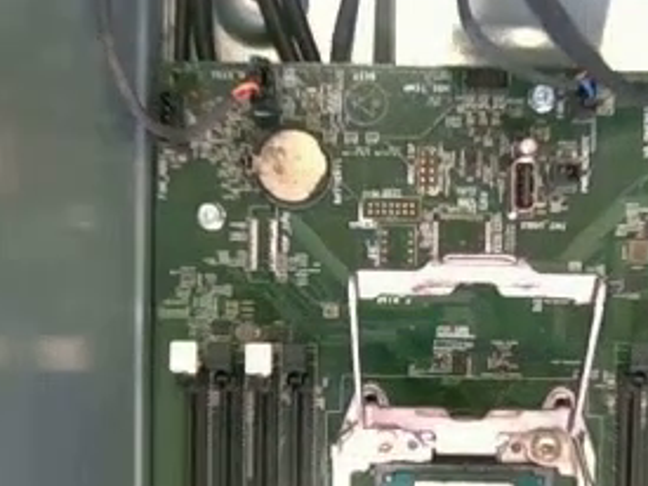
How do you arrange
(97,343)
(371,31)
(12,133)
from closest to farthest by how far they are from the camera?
1. (12,133)
2. (97,343)
3. (371,31)

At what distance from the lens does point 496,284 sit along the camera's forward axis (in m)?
0.265

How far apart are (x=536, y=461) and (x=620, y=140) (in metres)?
0.097

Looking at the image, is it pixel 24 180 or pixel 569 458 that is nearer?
pixel 24 180

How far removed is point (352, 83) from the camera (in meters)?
0.280

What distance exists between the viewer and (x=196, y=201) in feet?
0.925

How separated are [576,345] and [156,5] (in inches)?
6.24

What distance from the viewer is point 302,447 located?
271 mm

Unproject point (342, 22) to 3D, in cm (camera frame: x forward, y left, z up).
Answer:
(29.4, -0.7, 6.6)

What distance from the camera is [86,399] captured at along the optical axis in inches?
9.24

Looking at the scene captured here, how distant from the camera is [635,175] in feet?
0.880

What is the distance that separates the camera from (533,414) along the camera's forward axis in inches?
10.40

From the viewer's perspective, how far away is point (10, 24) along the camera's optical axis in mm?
196

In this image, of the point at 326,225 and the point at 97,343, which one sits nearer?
the point at 97,343

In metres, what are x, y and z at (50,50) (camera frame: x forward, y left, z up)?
(0.215, 0.058, 0.041)

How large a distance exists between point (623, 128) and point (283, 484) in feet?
0.472

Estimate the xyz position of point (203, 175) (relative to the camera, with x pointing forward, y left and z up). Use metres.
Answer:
(0.282, 0.034, 0.019)

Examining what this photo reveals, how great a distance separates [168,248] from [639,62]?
151 mm

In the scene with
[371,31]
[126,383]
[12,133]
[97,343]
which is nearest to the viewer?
[12,133]

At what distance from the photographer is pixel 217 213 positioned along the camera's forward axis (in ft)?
0.916

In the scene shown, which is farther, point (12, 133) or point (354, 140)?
point (354, 140)

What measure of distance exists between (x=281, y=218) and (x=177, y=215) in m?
0.030

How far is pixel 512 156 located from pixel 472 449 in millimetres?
85
